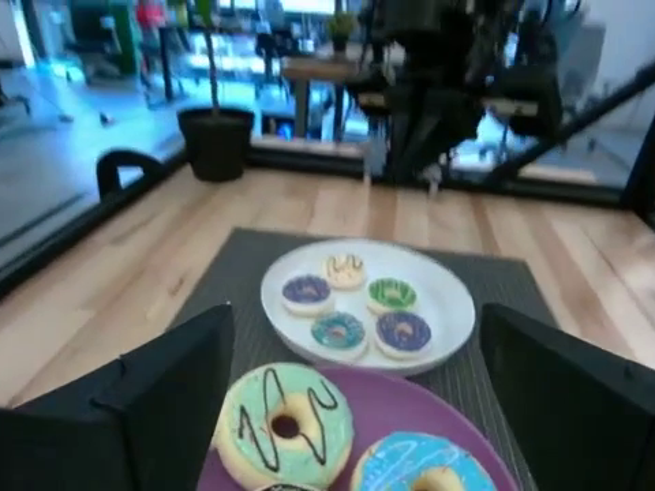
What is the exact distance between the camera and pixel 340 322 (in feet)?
1.23

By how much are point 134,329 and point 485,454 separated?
29.1cm

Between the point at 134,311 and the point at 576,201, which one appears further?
the point at 576,201

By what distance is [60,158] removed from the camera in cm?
306.5

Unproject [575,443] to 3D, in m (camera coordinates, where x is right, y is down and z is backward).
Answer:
(0.041, 0.033, -0.072)

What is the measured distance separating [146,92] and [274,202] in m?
4.84

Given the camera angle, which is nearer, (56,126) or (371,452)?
(371,452)

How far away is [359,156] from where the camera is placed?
793mm

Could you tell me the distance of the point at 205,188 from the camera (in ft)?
2.17

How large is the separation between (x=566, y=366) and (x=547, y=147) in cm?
68.3

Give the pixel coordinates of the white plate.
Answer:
[448, 307]

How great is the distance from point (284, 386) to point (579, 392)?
0.740 feet

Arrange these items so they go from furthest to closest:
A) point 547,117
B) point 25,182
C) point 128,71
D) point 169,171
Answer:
point 128,71 → point 25,182 → point 169,171 → point 547,117

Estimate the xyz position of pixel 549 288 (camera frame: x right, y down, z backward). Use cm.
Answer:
(24.3, 4.7, -48.6)

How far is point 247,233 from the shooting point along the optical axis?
0.55 metres

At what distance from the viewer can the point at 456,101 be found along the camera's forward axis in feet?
1.11

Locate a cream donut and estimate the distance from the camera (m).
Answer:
(345, 268), 0.454 m

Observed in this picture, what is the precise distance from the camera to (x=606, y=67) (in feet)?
12.47

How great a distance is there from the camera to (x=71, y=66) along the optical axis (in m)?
4.46

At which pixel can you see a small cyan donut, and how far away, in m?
[339,332], 0.366 m

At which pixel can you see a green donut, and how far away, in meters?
(389, 292), 0.419 meters
